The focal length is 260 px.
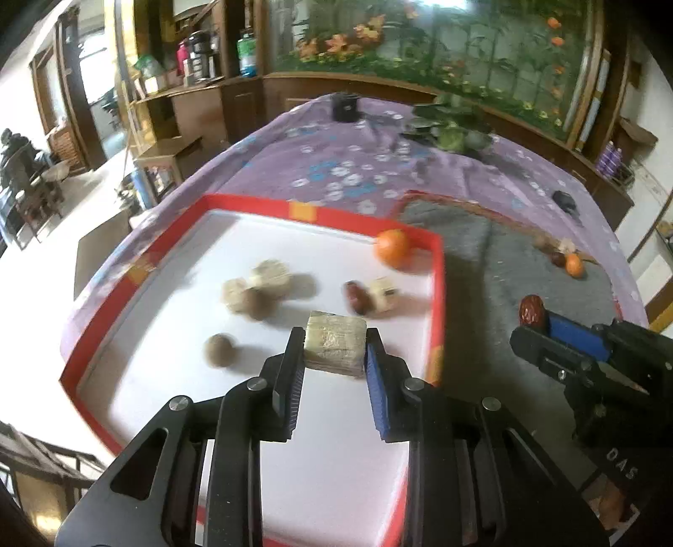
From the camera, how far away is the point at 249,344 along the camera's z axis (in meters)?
0.173

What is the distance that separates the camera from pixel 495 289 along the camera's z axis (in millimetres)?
224

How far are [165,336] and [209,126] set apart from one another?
1.553 metres

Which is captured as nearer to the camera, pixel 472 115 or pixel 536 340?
pixel 536 340

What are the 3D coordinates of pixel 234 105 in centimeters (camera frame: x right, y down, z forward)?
(-56.0, -96.1, 116.7)

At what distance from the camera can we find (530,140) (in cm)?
95.7

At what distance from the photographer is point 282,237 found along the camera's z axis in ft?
0.826

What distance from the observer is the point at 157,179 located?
4.841ft

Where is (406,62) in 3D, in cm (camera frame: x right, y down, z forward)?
(37.4, -108.1, 95.3)

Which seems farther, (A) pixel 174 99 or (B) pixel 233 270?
(A) pixel 174 99

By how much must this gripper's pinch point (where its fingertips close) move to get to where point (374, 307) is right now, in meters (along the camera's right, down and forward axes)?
(0.031, -0.011, 0.058)

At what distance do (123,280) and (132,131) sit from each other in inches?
82.36

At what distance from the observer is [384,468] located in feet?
0.403

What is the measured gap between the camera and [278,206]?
0.835 feet

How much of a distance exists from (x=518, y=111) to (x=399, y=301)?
57.86 inches

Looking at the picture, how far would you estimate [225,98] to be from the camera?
1.106m

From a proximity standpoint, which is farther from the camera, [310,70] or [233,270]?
[310,70]

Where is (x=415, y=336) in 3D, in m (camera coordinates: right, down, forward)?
(0.062, 0.047, 0.183)

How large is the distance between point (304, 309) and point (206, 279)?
0.097m

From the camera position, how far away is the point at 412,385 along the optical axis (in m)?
0.077

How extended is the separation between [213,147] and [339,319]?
148.9cm

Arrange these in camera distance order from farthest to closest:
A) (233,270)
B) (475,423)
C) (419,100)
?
1. (419,100)
2. (233,270)
3. (475,423)

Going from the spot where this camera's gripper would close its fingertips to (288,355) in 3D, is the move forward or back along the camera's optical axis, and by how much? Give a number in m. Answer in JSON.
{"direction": "back", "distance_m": 0.035}

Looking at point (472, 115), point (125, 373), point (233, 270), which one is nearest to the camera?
point (125, 373)

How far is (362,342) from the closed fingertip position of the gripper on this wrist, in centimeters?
2.7

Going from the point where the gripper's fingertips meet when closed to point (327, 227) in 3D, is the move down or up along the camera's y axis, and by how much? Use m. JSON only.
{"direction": "up", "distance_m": 0.082}

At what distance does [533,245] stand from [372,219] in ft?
0.772
